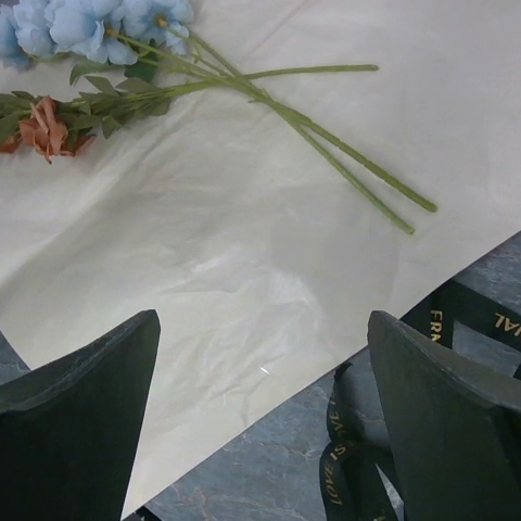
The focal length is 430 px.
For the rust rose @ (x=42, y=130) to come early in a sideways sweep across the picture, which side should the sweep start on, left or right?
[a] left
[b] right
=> [a]
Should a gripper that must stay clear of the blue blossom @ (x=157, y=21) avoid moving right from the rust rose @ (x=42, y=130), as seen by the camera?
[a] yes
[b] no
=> [a]
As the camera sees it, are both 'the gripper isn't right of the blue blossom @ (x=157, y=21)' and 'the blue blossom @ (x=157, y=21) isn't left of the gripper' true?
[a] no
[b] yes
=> [a]
